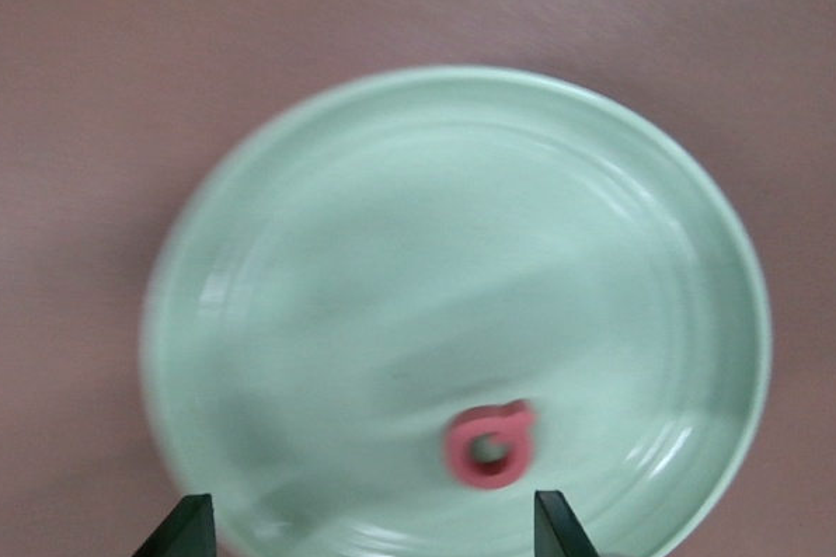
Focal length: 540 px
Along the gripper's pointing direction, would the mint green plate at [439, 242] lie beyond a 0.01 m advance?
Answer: Yep.
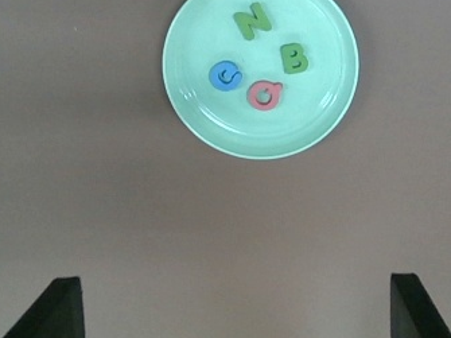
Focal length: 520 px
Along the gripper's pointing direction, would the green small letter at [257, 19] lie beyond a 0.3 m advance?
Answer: Yep.
